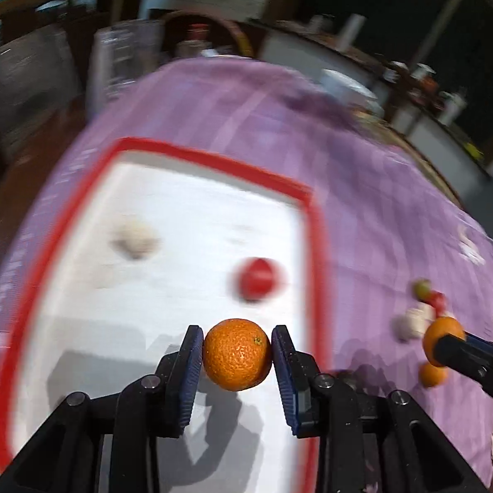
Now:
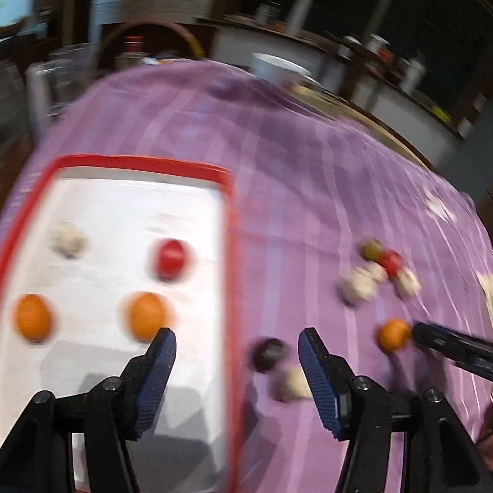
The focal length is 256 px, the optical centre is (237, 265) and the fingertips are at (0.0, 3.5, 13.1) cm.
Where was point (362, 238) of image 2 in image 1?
[415, 276]
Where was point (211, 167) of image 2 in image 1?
[295, 183]
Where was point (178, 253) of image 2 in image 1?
[267, 274]
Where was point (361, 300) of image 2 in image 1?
[413, 338]
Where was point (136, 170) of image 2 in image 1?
[211, 169]
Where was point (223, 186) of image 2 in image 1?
[306, 205]
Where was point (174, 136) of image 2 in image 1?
[250, 139]
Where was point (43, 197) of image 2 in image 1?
[101, 180]
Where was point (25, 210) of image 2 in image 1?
[80, 192]
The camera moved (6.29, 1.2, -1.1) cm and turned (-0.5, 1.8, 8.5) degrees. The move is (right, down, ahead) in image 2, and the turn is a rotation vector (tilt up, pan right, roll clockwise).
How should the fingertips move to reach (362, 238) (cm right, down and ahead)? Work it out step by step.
Same point in image 1: (415, 276)
Lens distortion: too large to triangulate
Depth: about 29.1 cm
Right of the camera: about 15.7 cm
Down from the camera: about -3.4 cm
From the fingertips = (right, down, depth) - fingertips = (15.7, -3.4, 29.1) - (0.0, 3.5, 13.1) = (15.7, -6.9, 16.0) cm
Between the fingers? no
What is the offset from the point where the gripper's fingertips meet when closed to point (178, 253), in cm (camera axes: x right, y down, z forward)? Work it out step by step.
Same point in image 1: (267, 274)
Lens distortion: small
Corrected for the turn = (267, 274) rotated by (0.5, -1.8, -8.5) degrees = (260, 268)
Parallax in x = 260 - 178 = 82 px
Pixels from centre = 260 - 237 = 23 px
Depth = (focal length * move right - pixels from centre * move ahead) / parallax = (256 * 6.29 - 23 * (-1.1)) / 82 = (1610.24 - (-25.3)) / 82 = 1635.54 / 82 = 19.9 cm
Right of the camera = (x - centre x) * depth / focal length = (178 - 237) * 19.9 / 256 = -4.6 cm
Down from the camera = (y - centre y) * depth / focal length = (253 - 265) * 19.9 / 256 = -0.9 cm
From the fingertips = (right, down, depth) - fingertips = (-4.6, -0.9, 19.9) - (0.0, 3.5, 13.1) = (-4.6, -4.4, 6.8) cm
Between the fingers? no
